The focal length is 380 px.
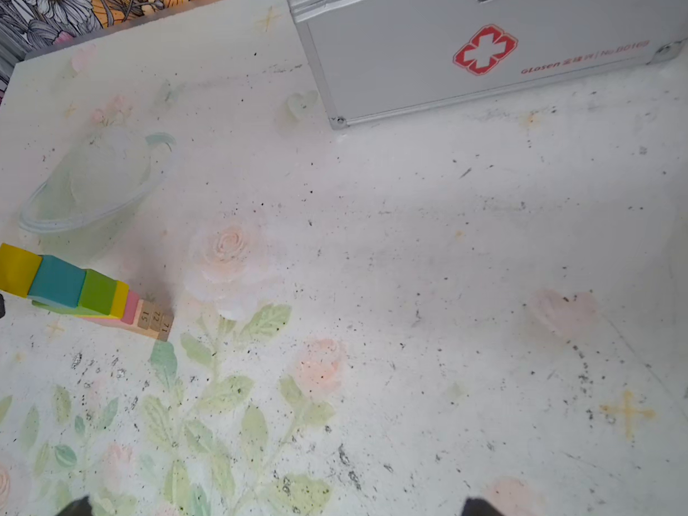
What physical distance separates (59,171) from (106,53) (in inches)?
7.37

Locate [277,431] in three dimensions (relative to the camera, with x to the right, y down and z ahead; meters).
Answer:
(-0.056, 0.135, 0.293)

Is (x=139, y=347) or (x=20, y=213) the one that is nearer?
(x=139, y=347)

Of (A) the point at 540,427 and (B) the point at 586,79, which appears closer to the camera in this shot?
(A) the point at 540,427

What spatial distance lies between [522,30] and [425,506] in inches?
12.33

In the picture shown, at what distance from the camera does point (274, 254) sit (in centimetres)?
35.3

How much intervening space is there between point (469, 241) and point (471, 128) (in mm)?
95

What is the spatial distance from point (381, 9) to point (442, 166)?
0.397ft

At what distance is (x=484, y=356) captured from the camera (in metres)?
0.28

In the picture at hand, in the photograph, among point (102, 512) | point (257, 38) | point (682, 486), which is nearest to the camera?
point (682, 486)

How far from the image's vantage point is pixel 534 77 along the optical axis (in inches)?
13.35

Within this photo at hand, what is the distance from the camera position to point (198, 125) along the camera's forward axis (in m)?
0.44

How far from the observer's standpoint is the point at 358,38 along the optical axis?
0.30 m

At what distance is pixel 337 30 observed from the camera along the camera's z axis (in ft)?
0.97

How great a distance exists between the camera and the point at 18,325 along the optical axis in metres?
0.41

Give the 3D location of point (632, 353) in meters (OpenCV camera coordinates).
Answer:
(0.177, 0.058, 0.267)

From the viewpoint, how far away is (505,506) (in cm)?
24.7

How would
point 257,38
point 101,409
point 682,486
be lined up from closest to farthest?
point 682,486 → point 101,409 → point 257,38

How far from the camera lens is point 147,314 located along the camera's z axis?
324mm

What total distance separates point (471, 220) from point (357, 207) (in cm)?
9.2

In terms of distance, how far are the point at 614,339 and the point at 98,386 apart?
445 millimetres

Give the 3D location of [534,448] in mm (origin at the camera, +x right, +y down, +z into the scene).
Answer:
(121, 117, 256)

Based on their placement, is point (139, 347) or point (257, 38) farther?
point (257, 38)
